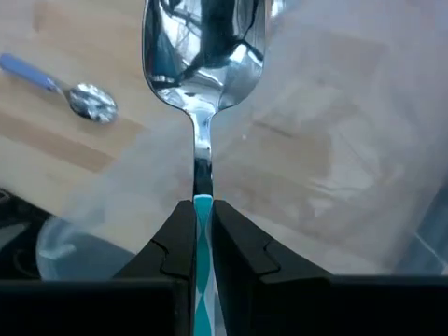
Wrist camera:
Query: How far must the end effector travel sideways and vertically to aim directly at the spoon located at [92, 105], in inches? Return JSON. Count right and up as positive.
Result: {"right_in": -4.1, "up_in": 0.1}
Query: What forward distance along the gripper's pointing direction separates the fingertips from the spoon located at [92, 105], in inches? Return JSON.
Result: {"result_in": 9.3}
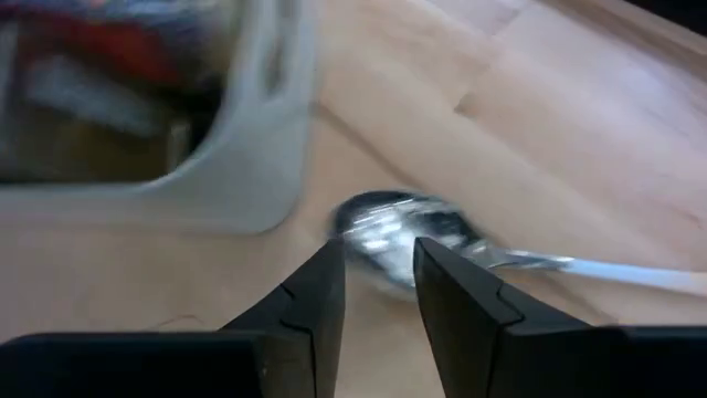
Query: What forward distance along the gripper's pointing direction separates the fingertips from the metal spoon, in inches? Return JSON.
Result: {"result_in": 1.4}
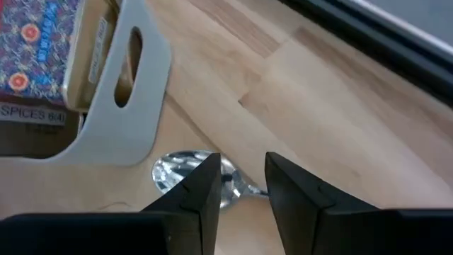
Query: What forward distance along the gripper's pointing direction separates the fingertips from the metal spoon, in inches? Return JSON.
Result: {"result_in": 1.9}
